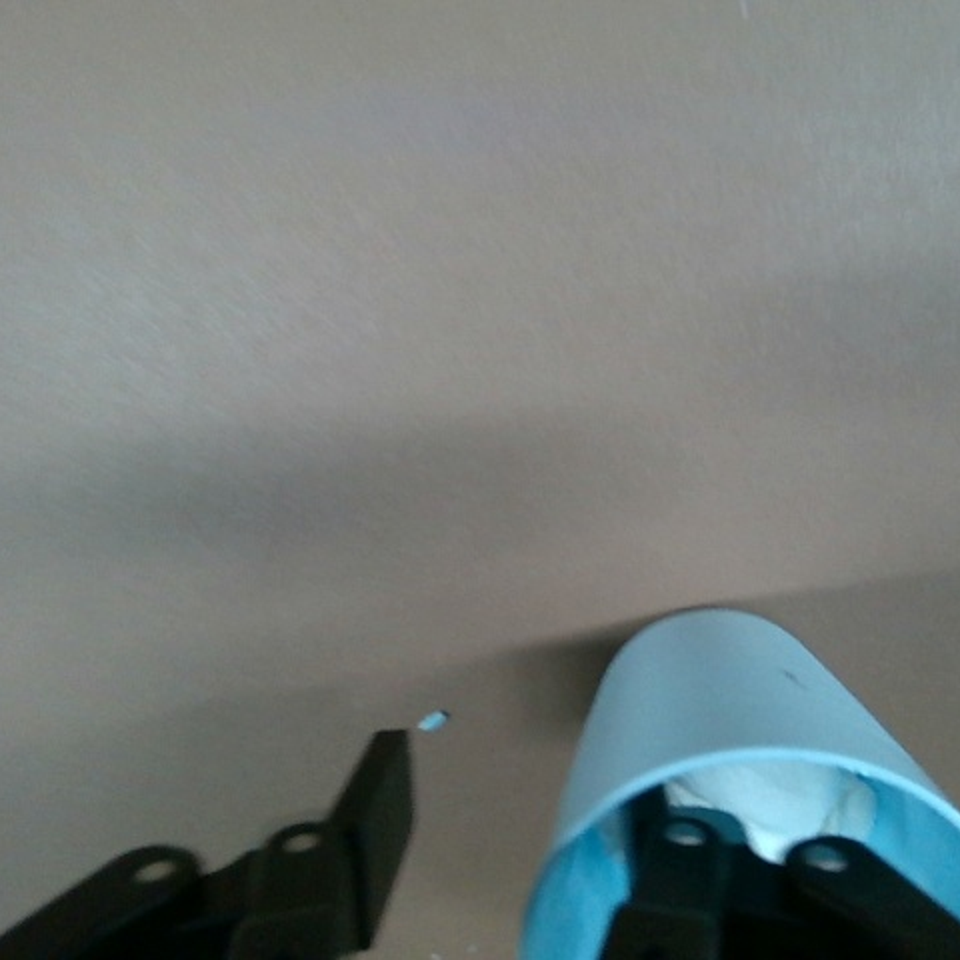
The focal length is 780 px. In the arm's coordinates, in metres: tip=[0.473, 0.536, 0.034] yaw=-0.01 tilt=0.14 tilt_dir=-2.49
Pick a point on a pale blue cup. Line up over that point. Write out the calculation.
Pale blue cup: pixel (721, 729)
Going straight down, the gripper lands at: (537, 686)
Gap right in the picture ≈ 0.040 m
Gap up in the picture ≈ 0.027 m (as if seen from straight overhead; perspective puts the point's pixel below the landing spot)
Picture right, in the arm's axes = (cos(yaw), sin(yaw)) = (cos(-0.01), sin(-0.01)) = (1.000, -0.010)
Picture up, in the arm's axes = (-sin(yaw), cos(yaw)) = (0.010, 1.000)
Move = gap right * picture right + gap up * picture up = 0.040 * (1.000, -0.010) + 0.027 * (0.010, 1.000) = (0.040, 0.027) m
New position = tip + move = (0.473, 0.536) + (0.040, 0.027) = (0.513, 0.563) m
Length of the move = sqrt(0.040^2 + 0.027^2) = 0.048 m
Lined up to begin with (within 0.02 m)? 0.048 >= 0.02, so no
